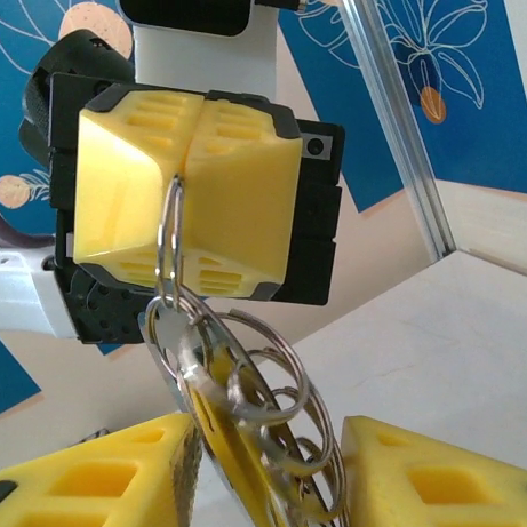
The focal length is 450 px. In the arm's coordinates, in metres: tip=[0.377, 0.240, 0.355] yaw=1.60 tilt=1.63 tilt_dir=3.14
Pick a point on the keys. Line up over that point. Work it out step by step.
Keys: at (232, 423)
Going straight down, the gripper lands at: (270, 434)
Offset right in the image ≈ 0.000 m
Offset up in the image ≈ -0.013 m (as if seen from straight overhead; perspective puts the point's pixel above the landing spot)
Image right, in the arm's axes = (cos(yaw), sin(yaw)) = (cos(1.60), sin(1.60)) = (-0.029, 1.000)
Image up, in the arm's axes = (-sin(yaw), cos(yaw)) = (-1.000, -0.029)
Move = offset right × image right + offset up × image up = 0.000 × (-0.029, 1.000) + (-0.013) × (-1.000, -0.029) = (0.013, 0.000) m
New position = tip + move = (0.377, 0.240) + (0.013, 0.000) = (0.390, 0.240) m
Length of the move = √(0.013² + 0.000²) = 0.013 m
Already lined up (within 0.02 m)? 0.013 < 0.02, so yes
